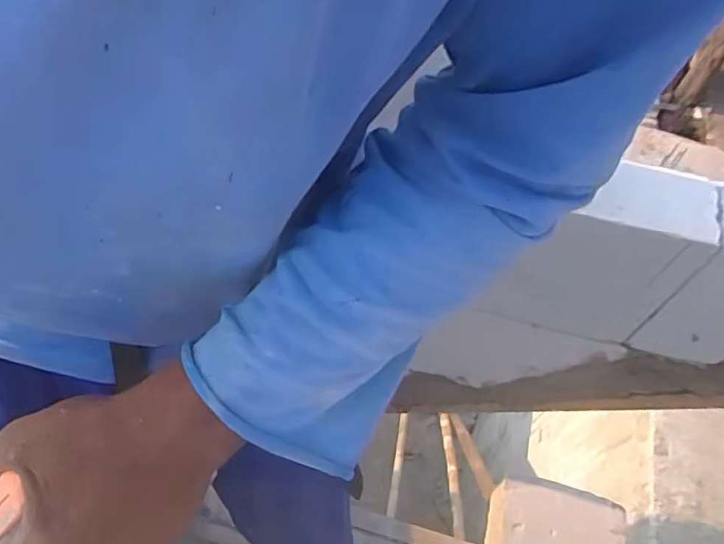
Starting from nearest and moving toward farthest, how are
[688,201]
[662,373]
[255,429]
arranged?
[255,429] → [688,201] → [662,373]

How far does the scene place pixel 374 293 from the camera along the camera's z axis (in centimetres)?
24.6

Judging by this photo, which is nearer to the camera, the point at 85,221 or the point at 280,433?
the point at 85,221

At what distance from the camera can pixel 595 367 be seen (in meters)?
0.841

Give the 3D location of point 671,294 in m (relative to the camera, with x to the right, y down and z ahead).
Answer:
(0.340, 0.033, 0.728)

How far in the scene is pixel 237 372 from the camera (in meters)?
0.239

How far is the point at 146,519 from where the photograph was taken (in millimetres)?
216

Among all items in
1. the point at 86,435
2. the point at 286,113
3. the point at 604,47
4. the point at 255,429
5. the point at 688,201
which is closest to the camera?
the point at 286,113

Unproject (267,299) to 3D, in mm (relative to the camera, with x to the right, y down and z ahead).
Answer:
(-43, 12, 251)

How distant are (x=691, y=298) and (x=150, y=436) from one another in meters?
0.684

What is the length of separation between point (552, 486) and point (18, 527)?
3.363 feet

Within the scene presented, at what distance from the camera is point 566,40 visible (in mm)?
199

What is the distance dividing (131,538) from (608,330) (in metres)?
0.704

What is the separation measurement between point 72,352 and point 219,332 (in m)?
0.184

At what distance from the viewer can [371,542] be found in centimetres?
100.8

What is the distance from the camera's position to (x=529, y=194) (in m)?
0.247

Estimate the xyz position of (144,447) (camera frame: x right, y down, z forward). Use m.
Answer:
(-0.092, 0.074, 0.225)

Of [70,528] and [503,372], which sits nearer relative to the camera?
[70,528]

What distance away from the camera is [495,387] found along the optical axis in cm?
97.1

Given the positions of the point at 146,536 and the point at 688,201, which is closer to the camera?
the point at 146,536

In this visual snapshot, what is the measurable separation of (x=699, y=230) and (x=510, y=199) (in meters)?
0.528

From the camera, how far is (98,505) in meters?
0.210

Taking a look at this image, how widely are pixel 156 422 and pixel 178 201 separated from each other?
0.311 ft
